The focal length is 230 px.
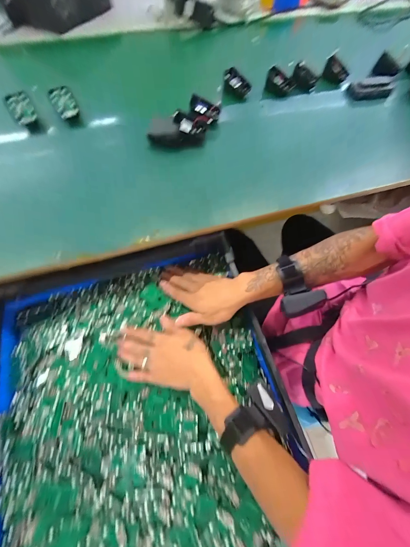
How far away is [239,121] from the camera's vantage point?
49.8 centimetres

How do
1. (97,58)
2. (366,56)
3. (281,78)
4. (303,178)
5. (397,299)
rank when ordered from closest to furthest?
(397,299)
(281,78)
(303,178)
(97,58)
(366,56)

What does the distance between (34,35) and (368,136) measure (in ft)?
3.308

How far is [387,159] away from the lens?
24.64 inches

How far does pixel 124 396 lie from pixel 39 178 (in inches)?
22.36

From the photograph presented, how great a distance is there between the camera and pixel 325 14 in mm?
788

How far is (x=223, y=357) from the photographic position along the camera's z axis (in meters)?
0.403

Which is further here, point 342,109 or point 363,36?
point 363,36

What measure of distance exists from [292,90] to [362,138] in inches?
9.32

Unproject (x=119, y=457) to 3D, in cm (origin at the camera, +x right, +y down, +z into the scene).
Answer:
(-13.4, 28.7, 36.5)

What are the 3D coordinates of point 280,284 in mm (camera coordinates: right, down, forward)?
(119, 17, 361)

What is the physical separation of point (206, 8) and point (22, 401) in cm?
104.3

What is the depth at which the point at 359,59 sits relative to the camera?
92.1 centimetres

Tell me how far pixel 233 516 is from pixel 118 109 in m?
1.366

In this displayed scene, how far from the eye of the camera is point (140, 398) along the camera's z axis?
1.294 feet

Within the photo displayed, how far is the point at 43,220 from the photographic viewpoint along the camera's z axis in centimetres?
68.7

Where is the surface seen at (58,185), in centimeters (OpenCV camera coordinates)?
(-39.4, -23.8, 59.5)

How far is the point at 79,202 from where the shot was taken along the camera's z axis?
0.652 meters

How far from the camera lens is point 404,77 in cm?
54.5

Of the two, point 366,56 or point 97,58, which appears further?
point 366,56

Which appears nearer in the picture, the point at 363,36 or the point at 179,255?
the point at 179,255

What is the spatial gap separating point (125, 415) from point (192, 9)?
98.1 cm

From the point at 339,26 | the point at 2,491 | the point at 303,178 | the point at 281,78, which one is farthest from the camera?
the point at 339,26
